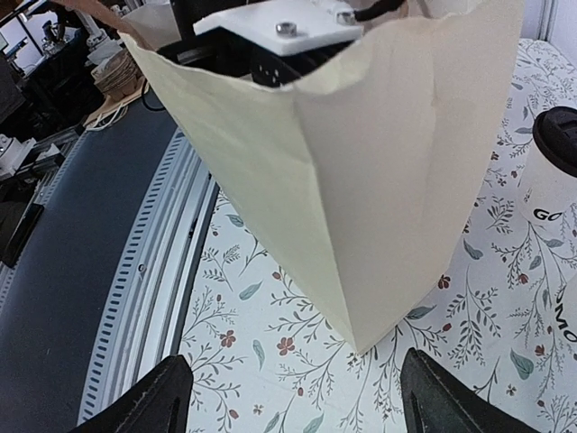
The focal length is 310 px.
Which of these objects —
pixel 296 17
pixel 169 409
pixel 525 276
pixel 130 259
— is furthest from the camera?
pixel 130 259

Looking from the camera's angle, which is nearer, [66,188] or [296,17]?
[296,17]

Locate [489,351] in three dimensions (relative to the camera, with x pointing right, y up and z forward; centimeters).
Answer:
(18.7, -12.8, 22.7)

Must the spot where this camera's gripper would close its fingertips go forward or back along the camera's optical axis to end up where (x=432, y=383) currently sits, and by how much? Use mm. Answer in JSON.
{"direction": "back", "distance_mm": 25}

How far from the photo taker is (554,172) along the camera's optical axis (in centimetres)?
20.7

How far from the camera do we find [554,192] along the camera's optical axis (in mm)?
225

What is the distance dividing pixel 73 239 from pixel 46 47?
3.503 metres

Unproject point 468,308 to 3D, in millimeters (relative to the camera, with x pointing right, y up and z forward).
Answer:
(174, -91, 256)

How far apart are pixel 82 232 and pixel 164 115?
293mm

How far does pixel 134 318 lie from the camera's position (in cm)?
33.5

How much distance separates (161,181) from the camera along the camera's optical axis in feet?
1.531

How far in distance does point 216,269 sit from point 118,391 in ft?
0.652

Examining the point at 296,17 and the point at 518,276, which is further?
the point at 518,276

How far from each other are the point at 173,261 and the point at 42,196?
50.2 cm

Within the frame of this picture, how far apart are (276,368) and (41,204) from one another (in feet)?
2.094

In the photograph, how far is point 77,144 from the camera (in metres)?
0.658

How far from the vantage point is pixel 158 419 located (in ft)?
0.227

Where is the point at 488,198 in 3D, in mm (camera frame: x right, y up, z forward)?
(235, 18, 313)

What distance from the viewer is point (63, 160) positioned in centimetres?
63.8

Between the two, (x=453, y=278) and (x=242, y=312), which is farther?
(x=242, y=312)

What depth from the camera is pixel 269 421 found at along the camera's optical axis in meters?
0.242

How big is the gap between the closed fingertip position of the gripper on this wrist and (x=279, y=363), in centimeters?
20.2

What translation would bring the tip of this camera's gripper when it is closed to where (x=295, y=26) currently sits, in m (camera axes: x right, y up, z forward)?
(0.000, 0.118, 0.000)

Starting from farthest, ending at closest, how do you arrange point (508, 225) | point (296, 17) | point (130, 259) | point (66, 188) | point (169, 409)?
1. point (66, 188)
2. point (130, 259)
3. point (508, 225)
4. point (296, 17)
5. point (169, 409)

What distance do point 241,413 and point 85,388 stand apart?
0.224 metres

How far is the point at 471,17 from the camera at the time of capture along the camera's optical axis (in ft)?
0.210

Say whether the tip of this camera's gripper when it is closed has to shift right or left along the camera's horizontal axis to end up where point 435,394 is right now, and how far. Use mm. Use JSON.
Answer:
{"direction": "right", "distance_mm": 38}
